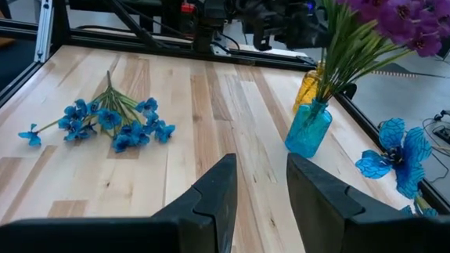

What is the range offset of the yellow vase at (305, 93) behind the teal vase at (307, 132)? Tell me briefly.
Roughly 116 mm.

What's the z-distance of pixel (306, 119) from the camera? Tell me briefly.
The camera is 442 mm from pixel (306, 119).

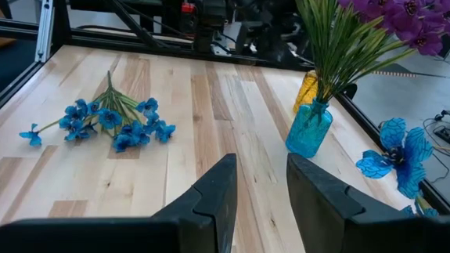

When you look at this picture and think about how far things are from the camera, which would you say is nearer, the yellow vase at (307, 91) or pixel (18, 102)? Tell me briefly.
I'd say pixel (18, 102).

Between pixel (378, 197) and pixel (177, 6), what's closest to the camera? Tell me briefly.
The closer one is pixel (378, 197).

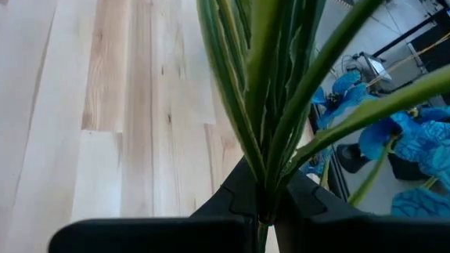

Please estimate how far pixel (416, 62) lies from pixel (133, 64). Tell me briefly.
Roughly 3499 mm in a straight line.

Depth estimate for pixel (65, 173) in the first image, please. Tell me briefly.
It's roughly 360 mm from the lens.

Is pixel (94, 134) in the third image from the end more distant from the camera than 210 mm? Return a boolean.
True

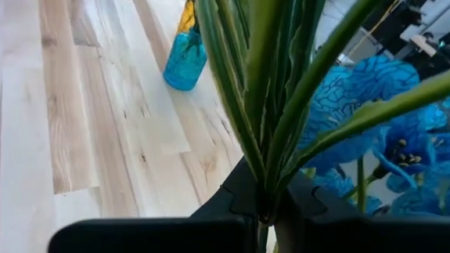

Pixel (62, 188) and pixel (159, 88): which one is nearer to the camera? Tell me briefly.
It looks like pixel (62, 188) is nearer.

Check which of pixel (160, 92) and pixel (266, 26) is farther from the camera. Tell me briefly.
That's pixel (160, 92).

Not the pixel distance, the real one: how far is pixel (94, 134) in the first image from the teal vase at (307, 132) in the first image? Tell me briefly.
365 mm or so.

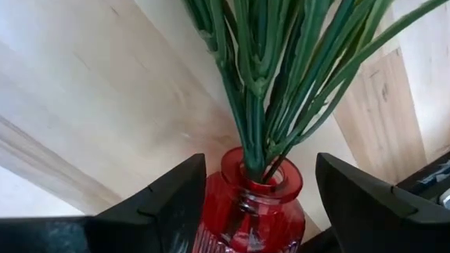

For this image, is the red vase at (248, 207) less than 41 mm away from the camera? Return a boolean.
False

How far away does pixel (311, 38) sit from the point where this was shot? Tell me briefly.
It's roughly 82 mm from the lens.

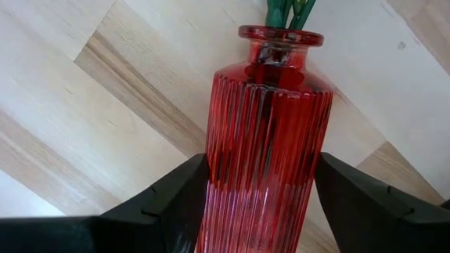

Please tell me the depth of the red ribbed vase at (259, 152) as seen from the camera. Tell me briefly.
The depth is 96 mm.

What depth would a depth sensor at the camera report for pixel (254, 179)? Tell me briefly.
It's about 100 mm away.

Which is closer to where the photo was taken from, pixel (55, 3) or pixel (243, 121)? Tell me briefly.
It's pixel (243, 121).

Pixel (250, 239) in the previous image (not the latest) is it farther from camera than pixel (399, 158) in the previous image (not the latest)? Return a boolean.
False

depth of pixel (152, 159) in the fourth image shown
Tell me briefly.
About 356 mm from the camera.

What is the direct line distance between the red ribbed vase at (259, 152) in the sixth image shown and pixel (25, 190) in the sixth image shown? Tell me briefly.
Looks like 161 mm.

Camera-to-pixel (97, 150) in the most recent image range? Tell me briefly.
153 mm or so.

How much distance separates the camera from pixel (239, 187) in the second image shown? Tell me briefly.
The depth is 388 mm.

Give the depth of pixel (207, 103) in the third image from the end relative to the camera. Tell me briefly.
478 mm or so.

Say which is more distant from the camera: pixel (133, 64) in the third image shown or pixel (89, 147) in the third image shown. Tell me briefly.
My answer is pixel (133, 64) in the third image shown.

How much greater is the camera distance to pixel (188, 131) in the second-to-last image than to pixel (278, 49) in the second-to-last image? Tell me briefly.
About 33 mm further away.

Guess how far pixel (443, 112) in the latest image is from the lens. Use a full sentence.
The camera is 123 mm from pixel (443, 112) in the latest image.

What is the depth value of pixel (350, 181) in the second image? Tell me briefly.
Estimated at 439 mm.

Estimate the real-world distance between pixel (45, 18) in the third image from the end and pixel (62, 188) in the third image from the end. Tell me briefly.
approx 316 mm

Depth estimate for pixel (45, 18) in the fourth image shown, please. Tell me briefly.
Depth: 437 mm.

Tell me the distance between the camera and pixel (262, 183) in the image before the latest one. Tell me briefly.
Estimated at 106 mm.

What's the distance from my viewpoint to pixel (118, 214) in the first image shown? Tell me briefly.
Around 325 mm.

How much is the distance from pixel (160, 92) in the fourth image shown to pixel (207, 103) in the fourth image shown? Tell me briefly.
It comes to 87 mm.

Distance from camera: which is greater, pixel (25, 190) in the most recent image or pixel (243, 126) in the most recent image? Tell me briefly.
Pixel (25, 190) in the most recent image, it's more distant.

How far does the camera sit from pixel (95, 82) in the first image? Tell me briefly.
553 mm from the camera.

